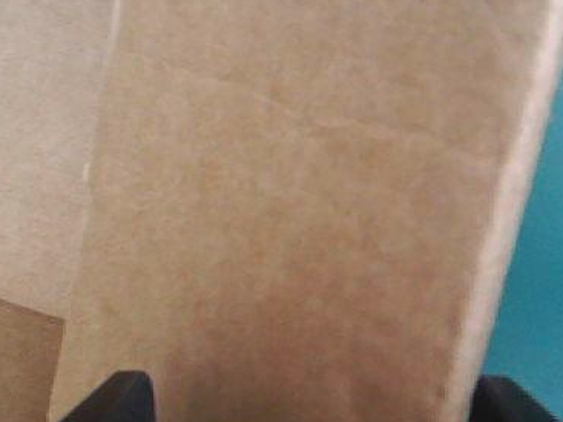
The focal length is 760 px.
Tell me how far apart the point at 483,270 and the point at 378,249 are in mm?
16

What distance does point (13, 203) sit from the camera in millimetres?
241

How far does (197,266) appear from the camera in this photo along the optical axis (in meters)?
0.133

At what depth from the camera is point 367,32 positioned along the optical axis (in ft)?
0.343

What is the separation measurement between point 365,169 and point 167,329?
2.19 inches

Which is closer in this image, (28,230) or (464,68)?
(464,68)

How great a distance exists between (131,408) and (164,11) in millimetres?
76

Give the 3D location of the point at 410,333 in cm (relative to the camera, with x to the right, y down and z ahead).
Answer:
(1.7, 1.6, 9.7)

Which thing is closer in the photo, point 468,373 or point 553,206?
point 468,373

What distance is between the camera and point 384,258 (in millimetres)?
101

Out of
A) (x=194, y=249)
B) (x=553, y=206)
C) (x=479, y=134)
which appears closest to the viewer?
(x=479, y=134)

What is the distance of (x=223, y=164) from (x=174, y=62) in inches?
1.01

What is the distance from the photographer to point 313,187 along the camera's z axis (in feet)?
0.365

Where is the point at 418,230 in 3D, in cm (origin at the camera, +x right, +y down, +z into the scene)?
(1.8, 0.3, 9.7)

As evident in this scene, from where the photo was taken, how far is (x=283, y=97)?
0.386 ft

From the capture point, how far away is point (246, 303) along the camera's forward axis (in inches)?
4.81

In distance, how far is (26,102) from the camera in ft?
0.771

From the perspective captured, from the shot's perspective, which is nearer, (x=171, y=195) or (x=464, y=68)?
(x=464, y=68)

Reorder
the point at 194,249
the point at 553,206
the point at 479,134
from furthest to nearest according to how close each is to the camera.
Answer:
the point at 553,206
the point at 194,249
the point at 479,134

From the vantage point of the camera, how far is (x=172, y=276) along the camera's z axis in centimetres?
13.9

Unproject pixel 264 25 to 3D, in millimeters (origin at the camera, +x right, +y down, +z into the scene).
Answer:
(-3, -30, 121)

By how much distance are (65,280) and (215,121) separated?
125 millimetres

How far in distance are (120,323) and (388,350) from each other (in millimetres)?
72
